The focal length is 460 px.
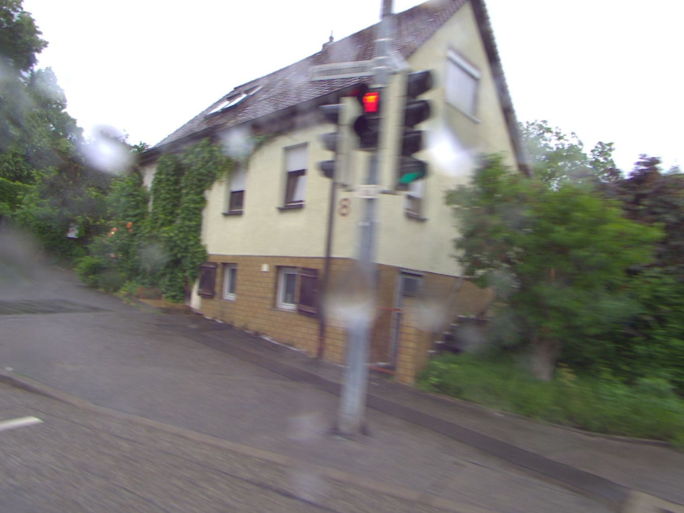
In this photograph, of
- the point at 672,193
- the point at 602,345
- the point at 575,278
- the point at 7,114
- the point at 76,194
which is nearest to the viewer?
the point at 575,278

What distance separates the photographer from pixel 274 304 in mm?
9164

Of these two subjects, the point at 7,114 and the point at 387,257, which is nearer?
the point at 387,257

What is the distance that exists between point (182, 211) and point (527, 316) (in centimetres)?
821

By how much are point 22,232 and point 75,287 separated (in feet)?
33.0

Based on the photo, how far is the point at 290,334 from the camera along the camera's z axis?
28.2 ft

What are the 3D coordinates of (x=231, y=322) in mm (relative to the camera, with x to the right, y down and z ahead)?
(-2425, 1398, 9954)

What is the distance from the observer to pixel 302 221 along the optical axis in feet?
28.6

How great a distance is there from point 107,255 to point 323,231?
29.1 ft

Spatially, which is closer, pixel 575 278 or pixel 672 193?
pixel 575 278

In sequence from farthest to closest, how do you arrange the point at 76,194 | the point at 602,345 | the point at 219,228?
the point at 76,194, the point at 219,228, the point at 602,345

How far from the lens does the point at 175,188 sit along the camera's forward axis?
12254 millimetres

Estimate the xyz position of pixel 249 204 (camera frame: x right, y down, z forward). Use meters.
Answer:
(-2.02, -1.08, 9.98)

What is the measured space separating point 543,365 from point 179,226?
859 centimetres

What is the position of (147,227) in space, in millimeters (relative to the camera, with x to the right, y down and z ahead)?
(-5447, -774, 12711)

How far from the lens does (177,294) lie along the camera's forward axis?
11672 mm

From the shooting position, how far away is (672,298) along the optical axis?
7.41 m

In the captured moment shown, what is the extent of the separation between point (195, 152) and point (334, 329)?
6003 mm

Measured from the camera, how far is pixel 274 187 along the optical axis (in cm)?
939

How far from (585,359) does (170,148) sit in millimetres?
10845

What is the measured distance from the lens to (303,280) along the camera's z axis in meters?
8.37

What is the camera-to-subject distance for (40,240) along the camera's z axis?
1885cm
